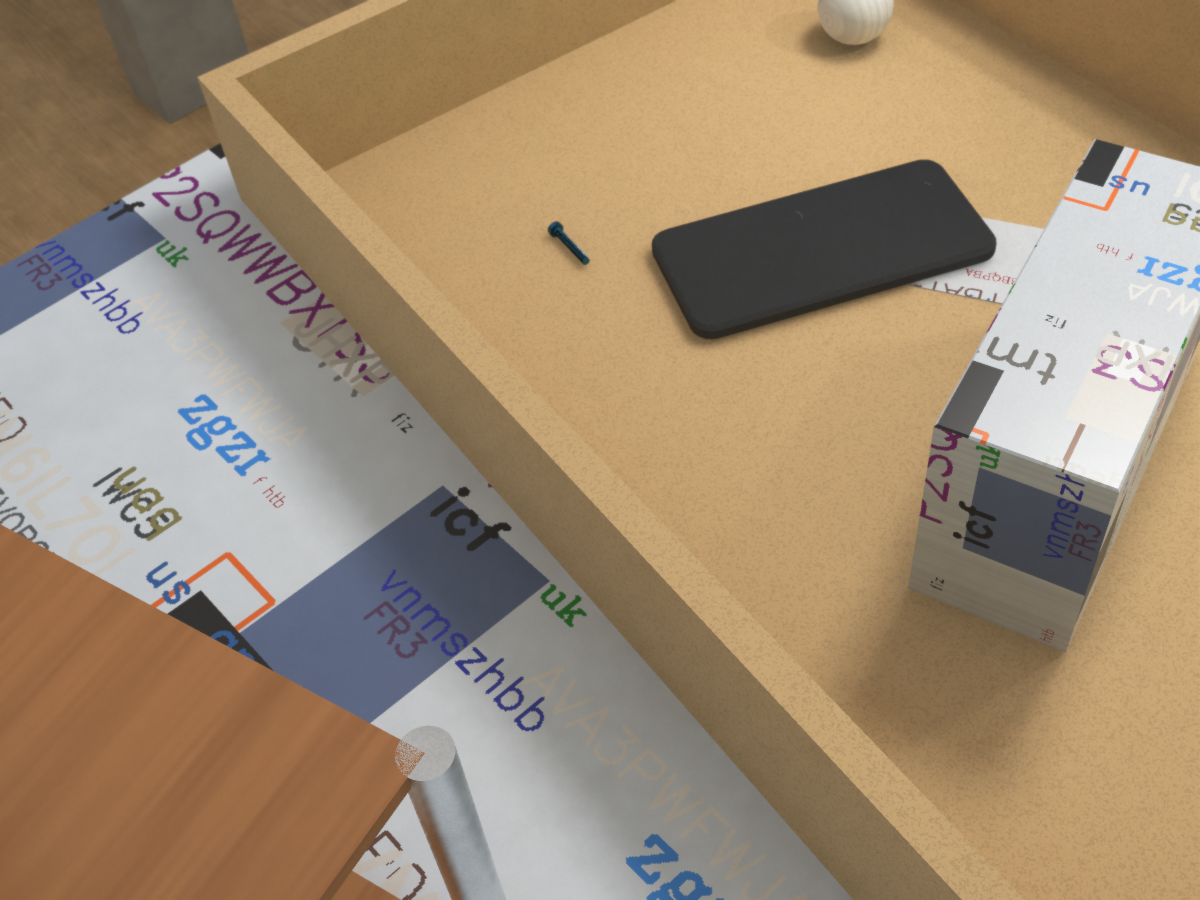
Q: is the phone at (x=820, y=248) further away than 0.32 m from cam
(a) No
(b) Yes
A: b
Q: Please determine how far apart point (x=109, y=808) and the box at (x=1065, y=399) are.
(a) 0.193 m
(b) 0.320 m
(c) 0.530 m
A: b
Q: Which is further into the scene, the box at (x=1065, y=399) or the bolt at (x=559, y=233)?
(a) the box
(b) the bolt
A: b
